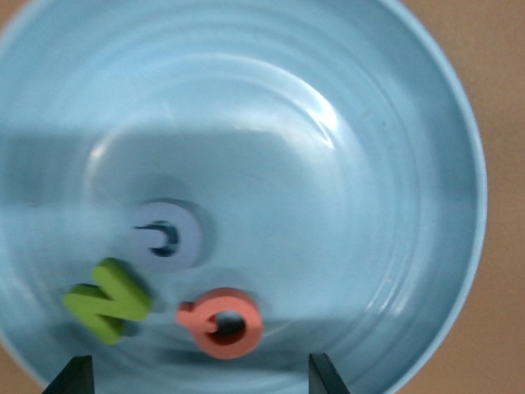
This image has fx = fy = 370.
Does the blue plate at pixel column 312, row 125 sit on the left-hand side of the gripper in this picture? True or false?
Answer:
False
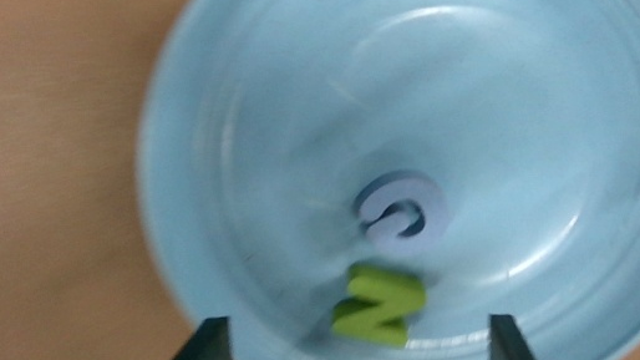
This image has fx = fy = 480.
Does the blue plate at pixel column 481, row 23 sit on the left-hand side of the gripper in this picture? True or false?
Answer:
False
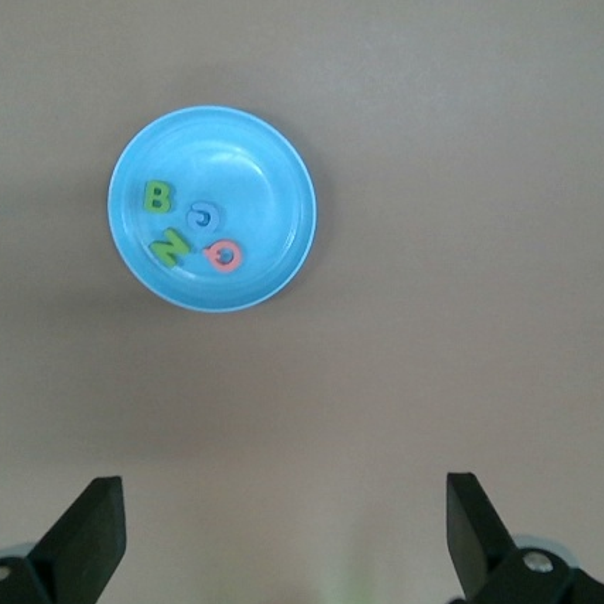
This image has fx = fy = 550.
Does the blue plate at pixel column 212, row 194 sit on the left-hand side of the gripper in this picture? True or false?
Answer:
True
